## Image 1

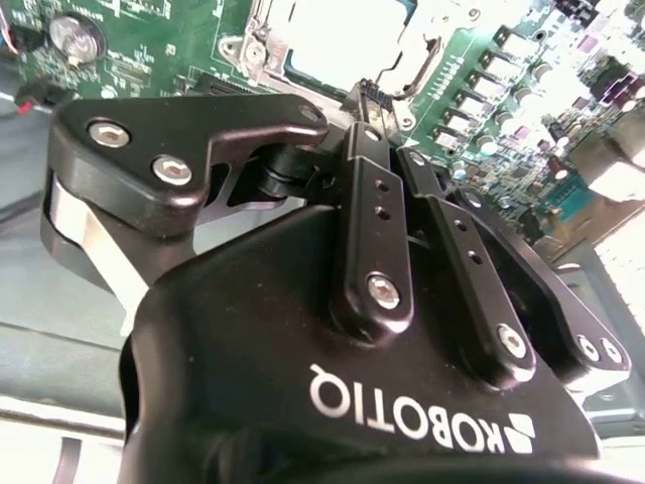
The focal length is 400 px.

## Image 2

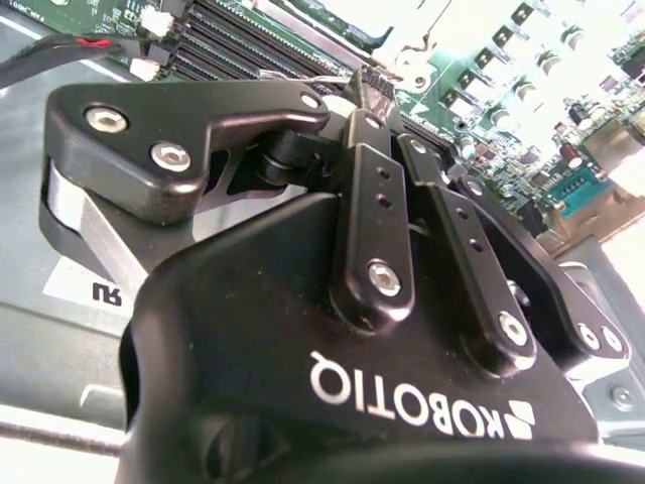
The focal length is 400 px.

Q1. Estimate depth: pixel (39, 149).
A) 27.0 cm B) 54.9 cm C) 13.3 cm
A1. C) 13.3 cm

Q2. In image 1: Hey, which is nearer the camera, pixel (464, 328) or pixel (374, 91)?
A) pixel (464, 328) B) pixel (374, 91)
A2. A) pixel (464, 328)

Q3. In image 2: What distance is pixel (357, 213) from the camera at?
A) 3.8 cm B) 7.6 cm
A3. B) 7.6 cm

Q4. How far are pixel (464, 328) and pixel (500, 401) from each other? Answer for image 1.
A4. 1.3 cm

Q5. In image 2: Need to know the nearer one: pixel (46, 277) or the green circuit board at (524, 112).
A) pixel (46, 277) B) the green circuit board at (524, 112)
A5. A) pixel (46, 277)

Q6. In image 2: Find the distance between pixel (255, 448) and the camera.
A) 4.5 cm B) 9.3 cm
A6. A) 4.5 cm

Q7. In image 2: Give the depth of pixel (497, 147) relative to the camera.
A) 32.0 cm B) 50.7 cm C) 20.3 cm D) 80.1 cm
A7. C) 20.3 cm

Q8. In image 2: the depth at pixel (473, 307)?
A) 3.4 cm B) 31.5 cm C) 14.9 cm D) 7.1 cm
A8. D) 7.1 cm

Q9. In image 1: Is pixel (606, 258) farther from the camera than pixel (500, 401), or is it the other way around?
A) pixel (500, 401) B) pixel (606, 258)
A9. B) pixel (606, 258)

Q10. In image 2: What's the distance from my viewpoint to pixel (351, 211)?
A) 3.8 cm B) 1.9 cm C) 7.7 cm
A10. C) 7.7 cm

